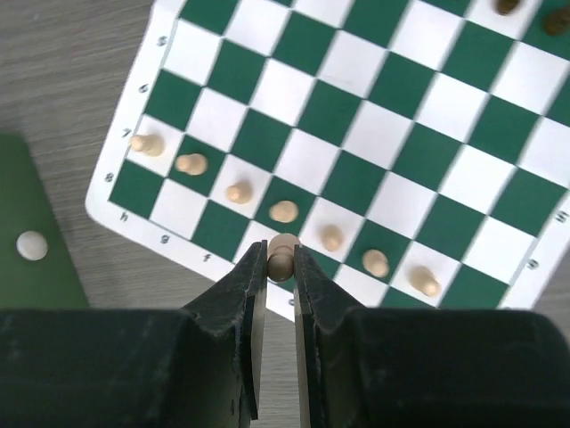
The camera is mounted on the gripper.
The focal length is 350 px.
The distance between the lens and point (142, 223) is 271 mm.
Point (484, 95) lies at roughly 230 mm from the camera.
The straight-line distance between point (484, 95) and point (223, 144) is 182 mm.
Between point (71, 167) and point (311, 300), the nearer to the camera turns out to be point (311, 300).
The distance from point (311, 300) to point (71, 167) is 266 mm.
